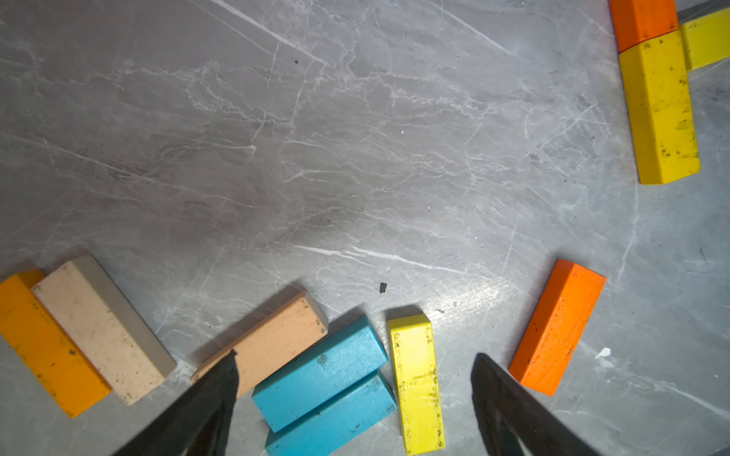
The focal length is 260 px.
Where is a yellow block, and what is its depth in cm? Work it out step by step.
Location: (411, 333)
Opposite edges: (397, 387), (438, 381)
Apparent size = sqrt((438 - 397)^2 + (387 - 381)^2) = 41 px
Physical size ≈ 2.9 cm
Depth = focal length * physical size / apparent size = 260 * 2.9 / 41 = 18.4 cm
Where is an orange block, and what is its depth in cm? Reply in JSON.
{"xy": [574, 287], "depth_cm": 17.9}
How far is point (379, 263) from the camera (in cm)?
18.1
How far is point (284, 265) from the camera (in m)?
0.176
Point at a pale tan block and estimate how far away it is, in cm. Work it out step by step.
Location: (80, 295)
Opposite edges: (58, 269), (154, 388)
Apparent size = sqrt((154 - 58)^2 + (388 - 269)^2) = 153 px
Physical size ≈ 8.8 cm
Depth = focal length * physical size / apparent size = 260 * 8.8 / 153 = 15.0 cm
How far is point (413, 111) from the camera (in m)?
0.173
